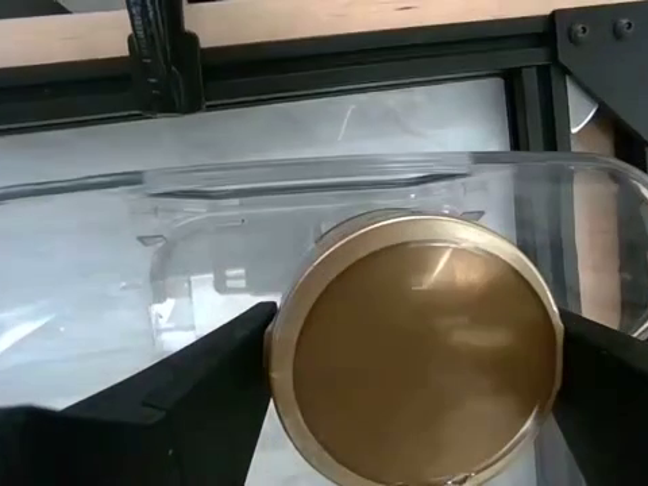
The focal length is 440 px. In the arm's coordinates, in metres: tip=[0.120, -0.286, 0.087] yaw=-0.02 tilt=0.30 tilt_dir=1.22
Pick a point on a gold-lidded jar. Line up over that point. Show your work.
Gold-lidded jar: at (415, 363)
Where the gripper would land: (403, 319)
Gap right in the picture ≈ -0.003 m
Gap up in the picture ≈ -0.002 m
Picture right, in the arm's axes = (cos(yaw), sin(yaw)) = (cos(-0.02), sin(-0.02)) = (1.000, -0.020)
Picture up, in the arm's axes = (-sin(yaw), cos(yaw)) = (0.020, 1.000)
Move = gap right × picture right + gap up × picture up = -0.003 × (1.000, -0.020) + (-0.002) × (0.020, 1.000) = (-0.003, -0.002) m
New position = tip + move = (0.120, -0.286) + (-0.003, -0.002) = (0.117, -0.288) m
Length of the move = √((-0.003)² + (-0.002)²) = 0.004 m
Lined up already (within 0.02 m)? 0.004 < 0.02, so yes
